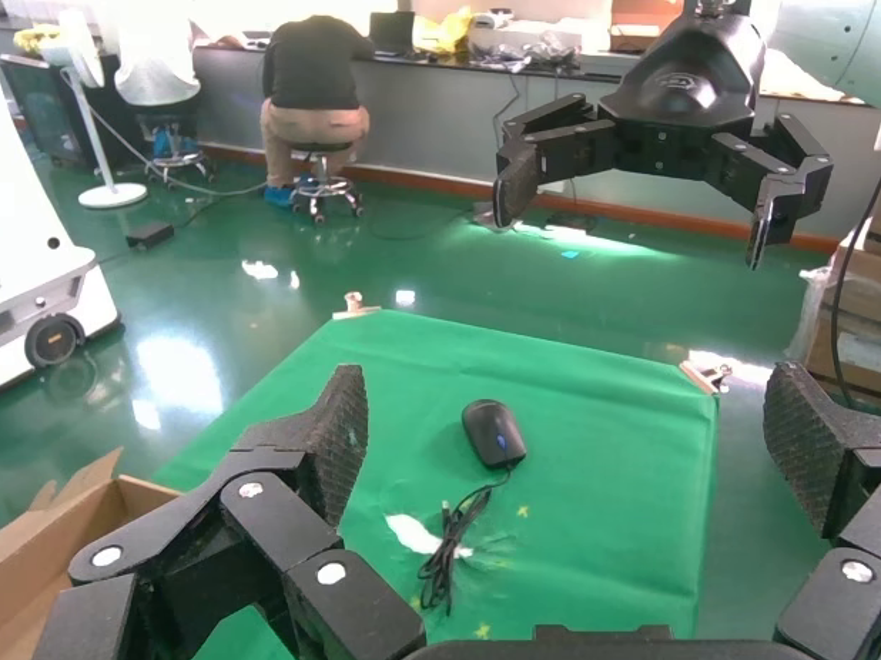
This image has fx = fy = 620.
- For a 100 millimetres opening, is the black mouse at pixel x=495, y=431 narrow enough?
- yep
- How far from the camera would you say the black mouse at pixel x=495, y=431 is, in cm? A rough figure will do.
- 70 centimetres
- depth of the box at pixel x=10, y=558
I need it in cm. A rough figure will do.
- 52 centimetres
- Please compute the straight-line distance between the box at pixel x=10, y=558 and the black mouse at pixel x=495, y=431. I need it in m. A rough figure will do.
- 0.45 metres
